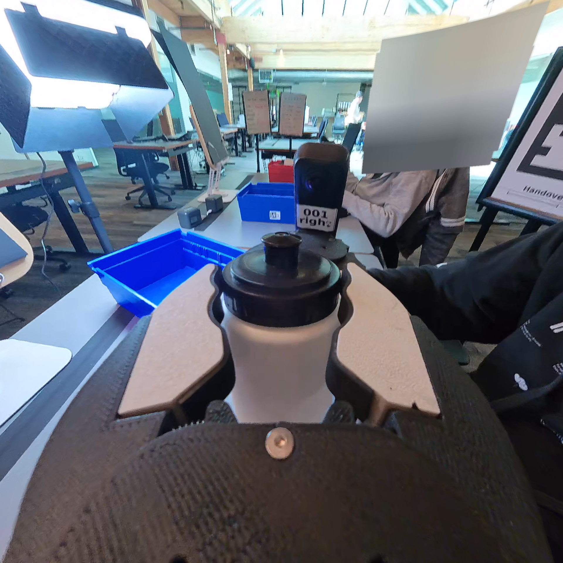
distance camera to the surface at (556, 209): 52.0 centimetres.
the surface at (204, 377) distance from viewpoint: 6.7 centimetres.
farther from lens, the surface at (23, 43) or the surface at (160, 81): The surface at (160, 81).
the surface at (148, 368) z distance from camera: 6.9 centimetres.
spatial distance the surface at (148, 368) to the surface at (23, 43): 44.2 centimetres.
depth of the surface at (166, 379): 6.6 centimetres.
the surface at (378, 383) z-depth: 6.6 centimetres.
